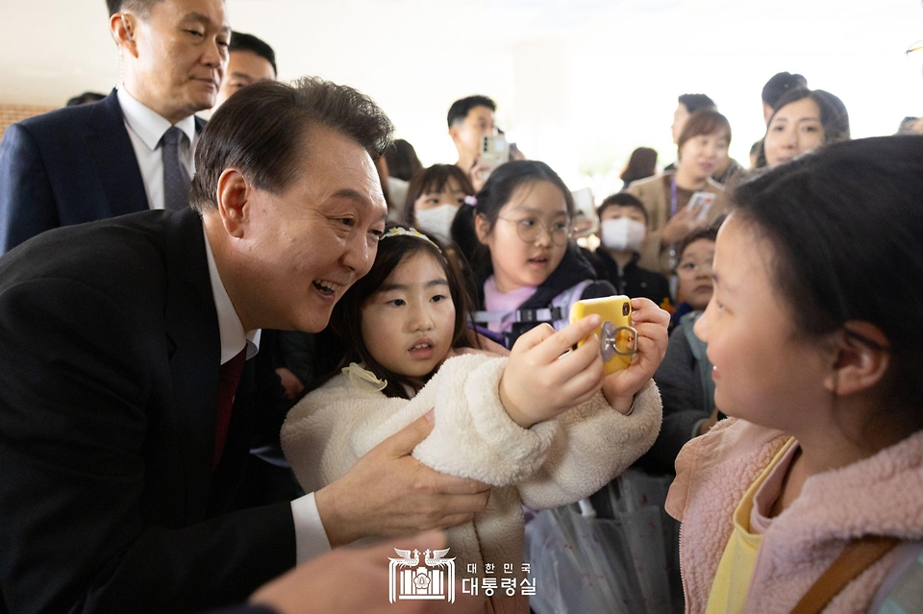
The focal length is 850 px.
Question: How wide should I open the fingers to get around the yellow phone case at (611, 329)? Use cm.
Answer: 7.2

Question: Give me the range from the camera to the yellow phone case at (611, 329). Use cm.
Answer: 101.9

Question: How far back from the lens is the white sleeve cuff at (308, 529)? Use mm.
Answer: 1185

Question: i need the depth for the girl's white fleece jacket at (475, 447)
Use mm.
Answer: 1067

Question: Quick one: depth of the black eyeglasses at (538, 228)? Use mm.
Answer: 1547

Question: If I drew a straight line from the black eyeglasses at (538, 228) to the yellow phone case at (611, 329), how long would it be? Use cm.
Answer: 55.6

